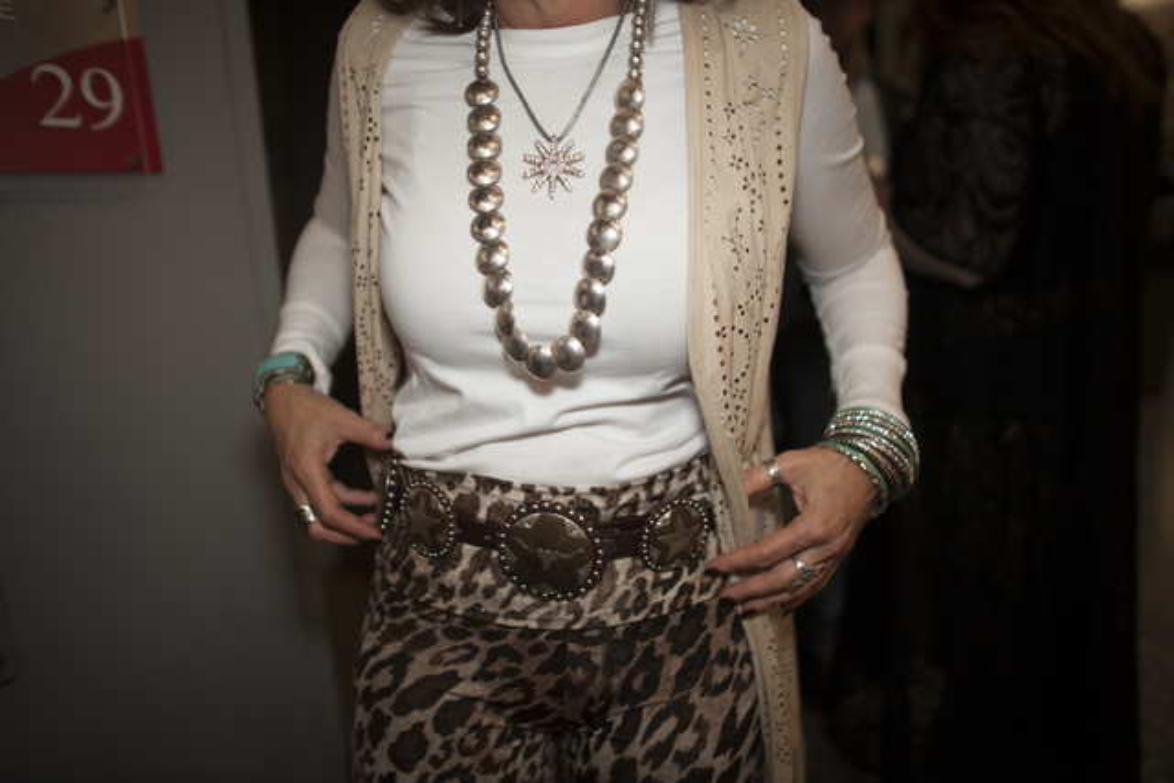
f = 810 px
the stacked silver bangle bracelet located at (875, 450) to the concho belt located at (547, 536) straight line:
30.9 cm
depth to the stacked silver bangle bracelet located at (875, 450):
73.9 cm
estimated width of the concho belt located at (547, 536):
8.0 cm
